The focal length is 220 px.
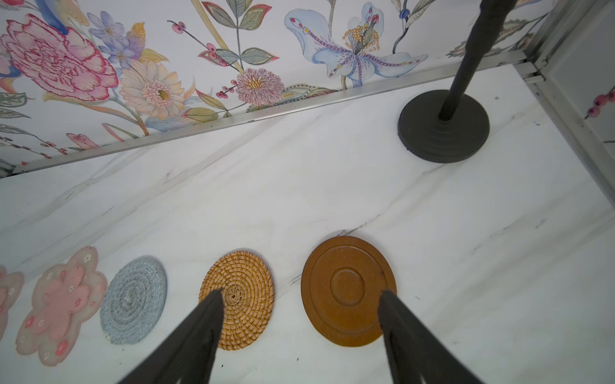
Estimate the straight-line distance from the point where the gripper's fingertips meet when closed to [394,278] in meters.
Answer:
0.185

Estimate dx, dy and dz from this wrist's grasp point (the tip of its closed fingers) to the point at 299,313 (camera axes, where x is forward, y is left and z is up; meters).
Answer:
(0.163, 0.002, -0.094)

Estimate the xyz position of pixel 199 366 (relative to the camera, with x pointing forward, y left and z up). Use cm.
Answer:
(7.8, 3.7, -6.2)

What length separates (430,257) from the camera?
0.249m

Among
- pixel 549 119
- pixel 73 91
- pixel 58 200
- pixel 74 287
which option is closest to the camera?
pixel 549 119

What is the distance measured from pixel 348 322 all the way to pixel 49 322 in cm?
45.2

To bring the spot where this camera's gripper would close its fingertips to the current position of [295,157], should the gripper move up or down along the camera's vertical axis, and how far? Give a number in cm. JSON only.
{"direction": "up", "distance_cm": 9.0}

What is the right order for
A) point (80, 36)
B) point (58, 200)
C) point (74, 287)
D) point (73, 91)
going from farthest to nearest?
point (58, 200)
point (73, 91)
point (74, 287)
point (80, 36)

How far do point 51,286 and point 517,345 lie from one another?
0.637 m

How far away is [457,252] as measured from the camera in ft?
0.803

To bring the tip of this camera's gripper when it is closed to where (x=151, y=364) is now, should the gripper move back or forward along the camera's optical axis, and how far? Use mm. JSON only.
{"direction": "back", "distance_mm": 36}

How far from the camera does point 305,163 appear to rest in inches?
13.41

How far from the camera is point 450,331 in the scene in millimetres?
219

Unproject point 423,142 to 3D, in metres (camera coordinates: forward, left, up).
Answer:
(0.293, -0.168, 0.053)

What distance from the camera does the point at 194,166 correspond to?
39.3 centimetres

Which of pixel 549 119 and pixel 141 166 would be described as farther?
pixel 141 166

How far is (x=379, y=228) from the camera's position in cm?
27.5

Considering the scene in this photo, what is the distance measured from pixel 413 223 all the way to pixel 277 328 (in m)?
0.204

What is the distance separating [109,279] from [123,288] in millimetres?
41

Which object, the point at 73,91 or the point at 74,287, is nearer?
the point at 74,287

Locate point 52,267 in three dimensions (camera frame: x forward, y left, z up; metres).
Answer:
(0.373, 0.430, -0.137)

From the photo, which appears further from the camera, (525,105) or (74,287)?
(74,287)

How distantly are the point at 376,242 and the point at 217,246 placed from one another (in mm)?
223

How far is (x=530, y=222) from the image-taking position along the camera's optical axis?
240 mm

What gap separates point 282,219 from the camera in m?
0.311

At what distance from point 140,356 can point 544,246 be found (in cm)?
49.3

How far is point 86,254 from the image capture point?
367 millimetres
